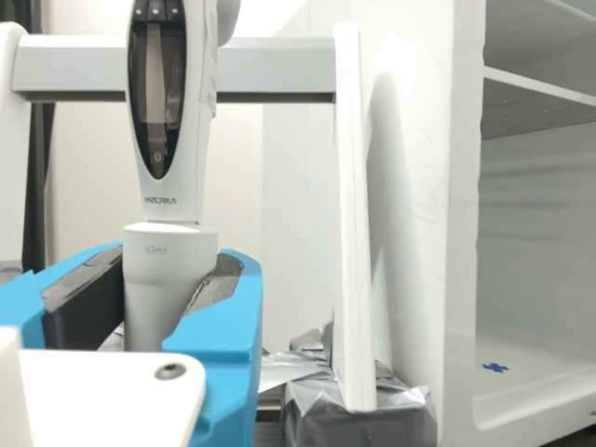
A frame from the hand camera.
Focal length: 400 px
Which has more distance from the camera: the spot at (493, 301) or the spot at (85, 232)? spot at (85, 232)
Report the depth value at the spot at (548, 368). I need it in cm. 43.2
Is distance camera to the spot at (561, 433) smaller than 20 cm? no
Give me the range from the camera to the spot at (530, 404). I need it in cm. 35.1
